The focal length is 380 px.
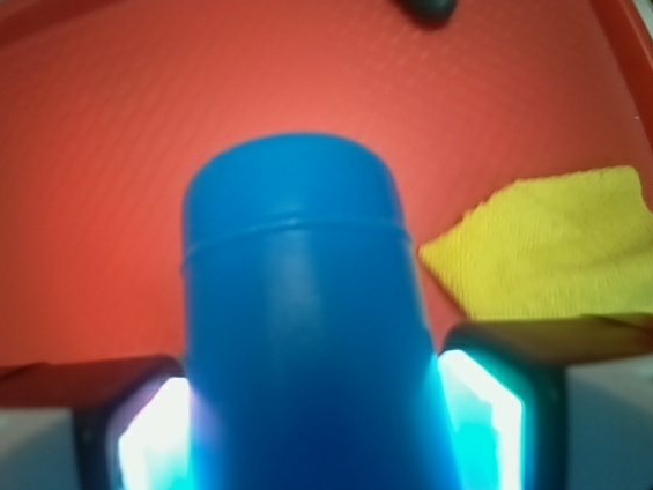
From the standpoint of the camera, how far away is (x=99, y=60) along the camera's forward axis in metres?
0.187

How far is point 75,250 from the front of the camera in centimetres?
18.2

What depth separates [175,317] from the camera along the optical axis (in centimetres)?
18.1

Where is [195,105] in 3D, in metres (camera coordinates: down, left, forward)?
(-0.070, 0.065, 0.187)

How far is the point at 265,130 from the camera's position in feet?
0.613

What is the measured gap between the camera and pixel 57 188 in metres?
0.183

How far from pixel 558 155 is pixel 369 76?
0.103m

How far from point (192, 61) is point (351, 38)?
0.268 feet

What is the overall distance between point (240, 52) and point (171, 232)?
3.82 inches

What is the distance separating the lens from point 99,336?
0.180 meters

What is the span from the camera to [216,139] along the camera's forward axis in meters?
0.186

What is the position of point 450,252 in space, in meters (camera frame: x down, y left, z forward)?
(0.003, -0.056, 0.173)

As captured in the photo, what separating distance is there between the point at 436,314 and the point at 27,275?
205mm

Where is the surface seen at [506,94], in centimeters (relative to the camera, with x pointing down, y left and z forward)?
(-7.6, -9.1, 19.0)

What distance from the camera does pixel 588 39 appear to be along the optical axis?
7.61 inches

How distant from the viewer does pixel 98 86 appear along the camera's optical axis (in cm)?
18.6

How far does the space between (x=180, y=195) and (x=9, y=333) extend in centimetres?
11.4

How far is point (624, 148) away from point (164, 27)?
24.7cm
